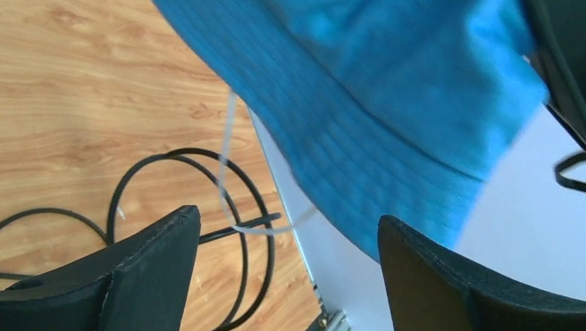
### What's the distance to point column 413, row 53 from the camera position?
(1) 9.0cm (2) 5.3cm (3) 26.3cm (4) 15.4cm
(4)

### Okay, point column 369, row 260 versus point column 585, row 259: which one's closer to the camera?
(1) point column 369, row 260 (2) point column 585, row 259
(2)

### What's the straight distance from point column 268, row 285 over to point column 529, row 202?
(1) 32.7cm (2) 47.9cm (3) 70.1cm
(2)

